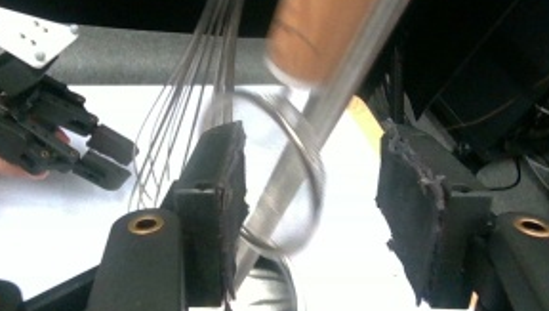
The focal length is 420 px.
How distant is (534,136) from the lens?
5.515 ft

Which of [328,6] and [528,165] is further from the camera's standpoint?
[528,165]

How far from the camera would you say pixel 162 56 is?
143.3 cm

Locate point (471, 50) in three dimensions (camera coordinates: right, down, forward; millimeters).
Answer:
(674, -360, 1402)

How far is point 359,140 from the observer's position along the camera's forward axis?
0.559 m

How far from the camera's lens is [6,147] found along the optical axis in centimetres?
28.6

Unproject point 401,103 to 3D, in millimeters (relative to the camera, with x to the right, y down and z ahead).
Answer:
(467, -191, 1524)

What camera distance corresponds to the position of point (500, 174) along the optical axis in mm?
1705

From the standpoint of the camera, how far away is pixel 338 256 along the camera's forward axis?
1.394 feet

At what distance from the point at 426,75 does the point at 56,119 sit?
1459 mm

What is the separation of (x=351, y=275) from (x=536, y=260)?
0.371 metres

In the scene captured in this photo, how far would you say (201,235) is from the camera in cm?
7.6

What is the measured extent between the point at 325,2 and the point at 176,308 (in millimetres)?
126

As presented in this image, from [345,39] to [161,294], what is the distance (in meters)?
0.128

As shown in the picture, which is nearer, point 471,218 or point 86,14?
point 471,218

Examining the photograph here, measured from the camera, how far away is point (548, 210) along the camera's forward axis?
5.394 ft

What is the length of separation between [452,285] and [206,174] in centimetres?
5.2

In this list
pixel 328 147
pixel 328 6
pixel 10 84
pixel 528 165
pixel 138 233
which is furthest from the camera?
pixel 528 165

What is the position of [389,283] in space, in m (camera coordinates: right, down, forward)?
(0.116, 0.129, 0.424)

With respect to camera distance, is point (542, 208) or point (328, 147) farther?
point (542, 208)

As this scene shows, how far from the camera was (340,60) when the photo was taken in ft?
0.545

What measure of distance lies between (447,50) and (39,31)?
1.457 meters

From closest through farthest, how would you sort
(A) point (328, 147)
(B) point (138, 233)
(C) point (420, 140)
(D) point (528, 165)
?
1. (B) point (138, 233)
2. (C) point (420, 140)
3. (A) point (328, 147)
4. (D) point (528, 165)
